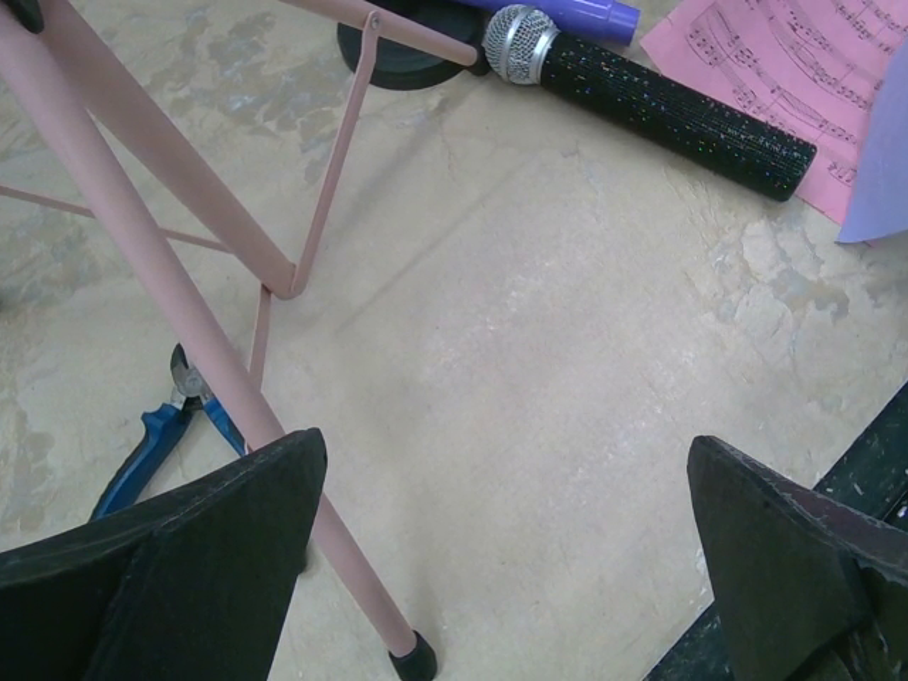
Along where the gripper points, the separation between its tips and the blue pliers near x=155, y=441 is 106mm.
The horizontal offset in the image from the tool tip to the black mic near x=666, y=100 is 91mm to the right.
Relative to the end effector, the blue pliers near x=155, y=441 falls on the left.
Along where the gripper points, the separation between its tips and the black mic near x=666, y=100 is 296mm.
